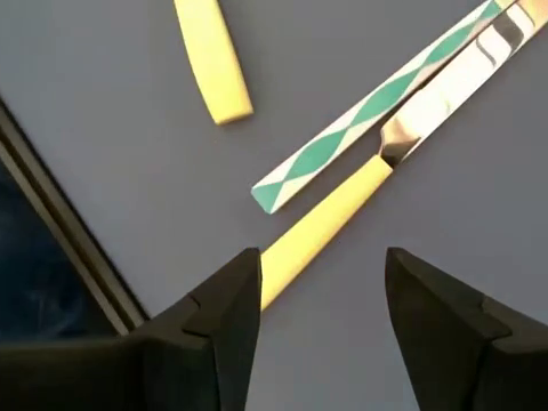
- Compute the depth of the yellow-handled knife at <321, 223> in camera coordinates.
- 16.0 centimeters
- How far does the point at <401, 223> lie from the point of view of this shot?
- 15.5 centimeters
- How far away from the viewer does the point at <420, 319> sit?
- 8.3 centimeters
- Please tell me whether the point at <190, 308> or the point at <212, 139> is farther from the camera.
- the point at <212, 139>
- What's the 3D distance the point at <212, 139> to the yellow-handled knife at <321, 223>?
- 6.5 centimeters
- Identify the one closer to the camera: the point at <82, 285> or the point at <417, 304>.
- the point at <417, 304>
